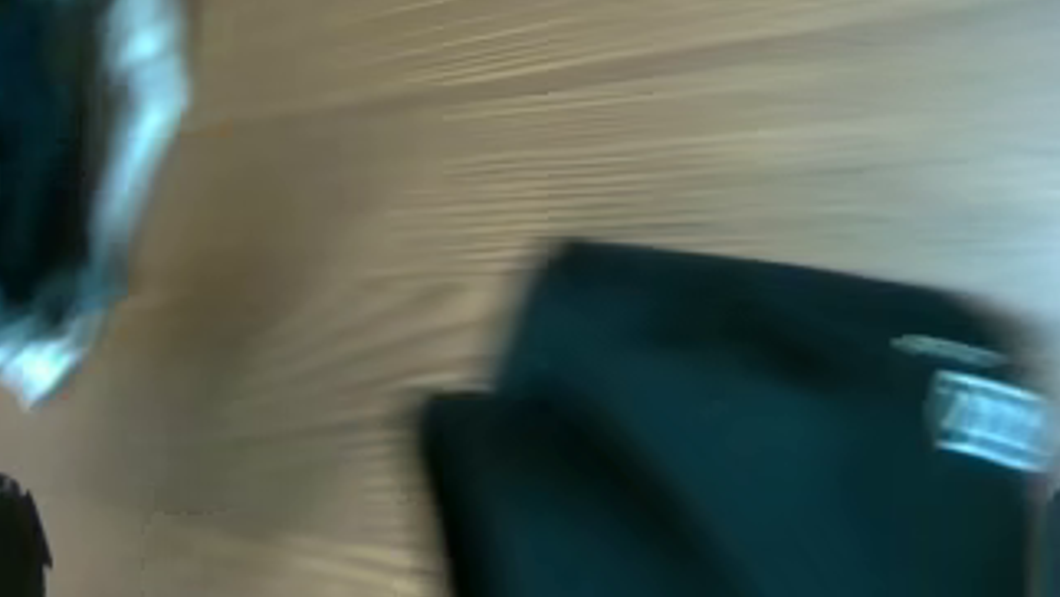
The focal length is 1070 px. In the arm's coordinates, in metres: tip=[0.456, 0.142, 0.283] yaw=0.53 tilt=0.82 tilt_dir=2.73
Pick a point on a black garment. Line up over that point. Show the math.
Black garment: at (720, 526)
Where the gripper would land: (1025, 416)
Error right in the picture ≈ -0.097 m
Error up in the picture ≈ -0.039 m
Picture right, in the arm's axes = (cos(yaw), sin(yaw)) = (cos(0.53), sin(0.53)) = (0.863, 0.506)
Picture up, in the arm's axes = (-sin(yaw), cos(yaw)) = (-0.506, 0.863)
Move = error right × picture right + error up × picture up = -0.097 × (0.863, 0.506) + (-0.039) × (-0.506, 0.863) = (-0.064, -0.083) m
New position = tip + move = (0.456, 0.142) + (-0.064, -0.083) = (0.392, 0.059) m
Distance to move = √((-0.064)² + (-0.083)²) = 0.105 m
Lined up to begin with (within 0.02 m)? 0.105 ≥ 0.02, so no
